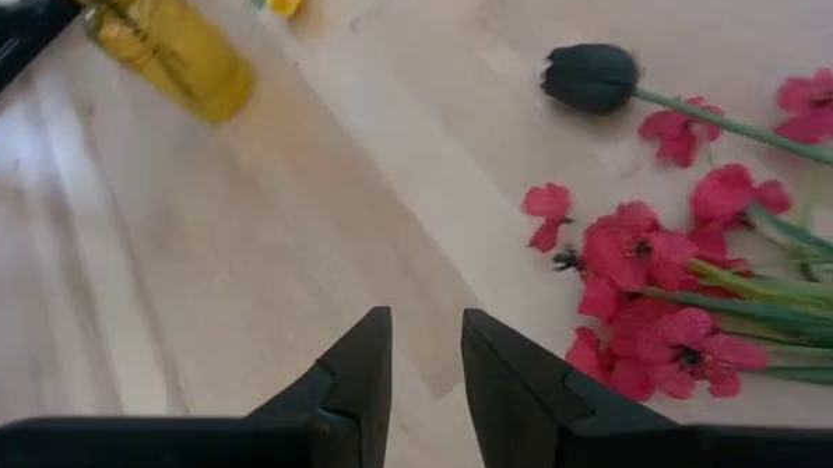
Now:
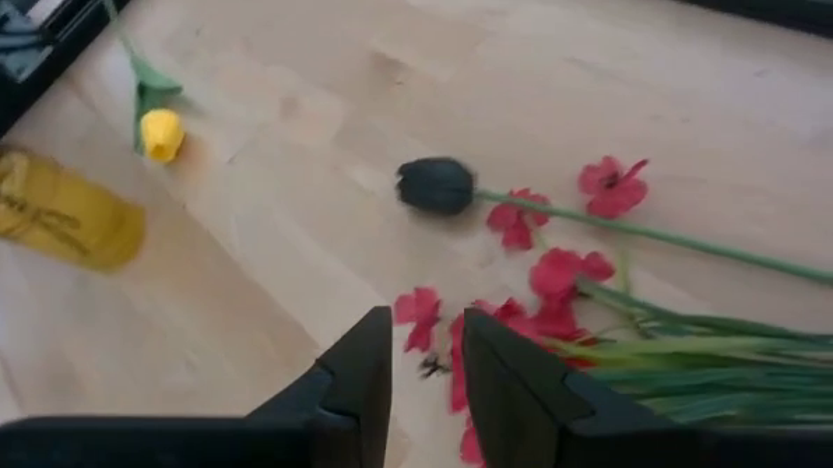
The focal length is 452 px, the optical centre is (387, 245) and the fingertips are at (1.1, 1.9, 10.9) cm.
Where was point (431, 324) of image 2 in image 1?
[560, 225]
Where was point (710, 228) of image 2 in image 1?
out of view
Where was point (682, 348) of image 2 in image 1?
out of view
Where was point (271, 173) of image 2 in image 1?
[397, 43]
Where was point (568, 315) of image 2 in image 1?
[721, 242]
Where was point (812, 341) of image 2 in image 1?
out of view
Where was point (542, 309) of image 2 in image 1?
[693, 232]
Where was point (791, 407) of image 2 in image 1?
out of view
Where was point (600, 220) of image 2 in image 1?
[792, 144]
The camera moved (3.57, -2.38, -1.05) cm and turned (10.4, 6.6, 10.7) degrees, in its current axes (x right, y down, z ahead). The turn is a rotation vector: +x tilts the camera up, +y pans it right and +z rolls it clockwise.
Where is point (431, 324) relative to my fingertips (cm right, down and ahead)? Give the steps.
In image 1: (560, 225)
Lens distortion: small
Corrected for the turn = (560, 225) rotated by (-10.4, -6.6, -10.7) degrees = (504, 280)
Disparity in x = 504 - 431 = 73 px
Pixels from centre = 504 - 387 = 117 px
Depth = (focal length * move right - pixels from centre * move ahead) / disparity = (452 * 3.57 - 117 * (-1.05)) / 73 = (1613.64 - (-122.85)) / 73 = 1736.49 / 73 = 23.8 cm
Right of the camera = (x - centre x) * depth / focal length = (431 - 387) * 23.8 / 452 = 2.3 cm
Down from the camera = (y - centre y) * depth / focal length = (324 - 245) * 23.8 / 452 = 4.2 cm
Offset = (right, down, depth) - fingertips = (2.3, 4.2, 23.8) - (1.1, 1.9, 10.9) = (1.2, 2.3, 12.9) cm
If I closed now, would that point be between the fingertips? no
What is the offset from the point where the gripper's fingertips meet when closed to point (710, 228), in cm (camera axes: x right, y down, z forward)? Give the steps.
In image 1: out of view, so can't triangulate
Estimated depth ~ 22.0 cm
Right of the camera ~ 15.9 cm
Down from the camera ~ -0.9 cm
Offset = (right, down, depth) - fingertips = (15.9, -0.9, 22.0) - (1.1, 1.9, 10.9) = (14.8, -2.8, 11.1) cm
If I closed now, would that point be between the fingertips? no
